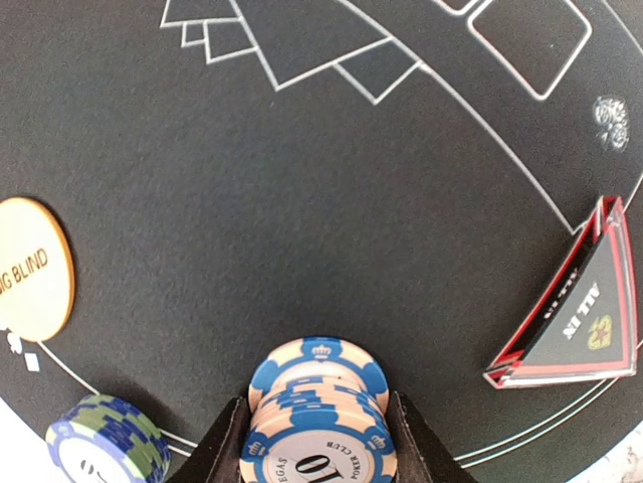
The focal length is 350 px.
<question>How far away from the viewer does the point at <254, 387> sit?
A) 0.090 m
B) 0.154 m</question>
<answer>A) 0.090 m</answer>
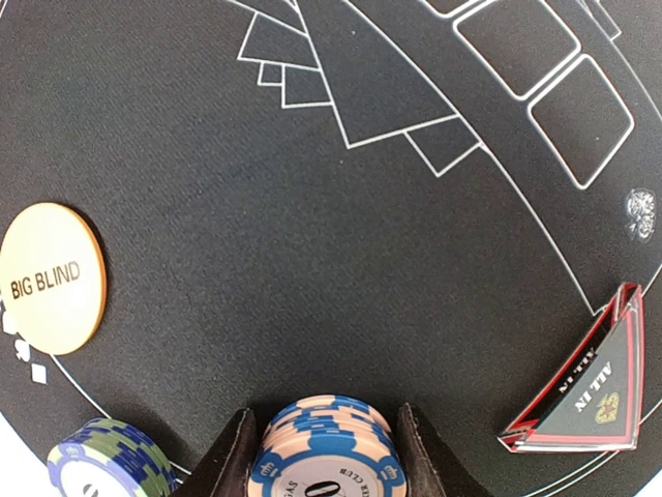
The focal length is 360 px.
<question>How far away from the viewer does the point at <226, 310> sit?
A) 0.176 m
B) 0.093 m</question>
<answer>B) 0.093 m</answer>
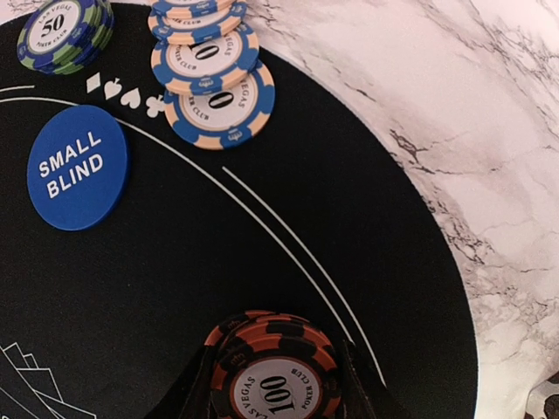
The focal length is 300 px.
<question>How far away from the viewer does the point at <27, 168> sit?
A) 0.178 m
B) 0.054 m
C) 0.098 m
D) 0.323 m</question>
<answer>C) 0.098 m</answer>
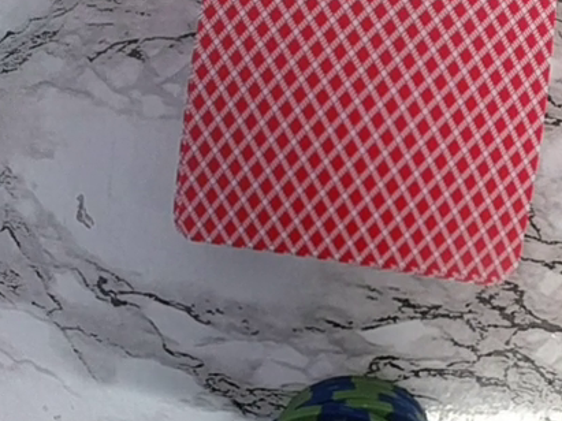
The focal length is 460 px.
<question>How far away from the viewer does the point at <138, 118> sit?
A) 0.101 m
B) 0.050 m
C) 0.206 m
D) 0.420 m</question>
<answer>A) 0.101 m</answer>
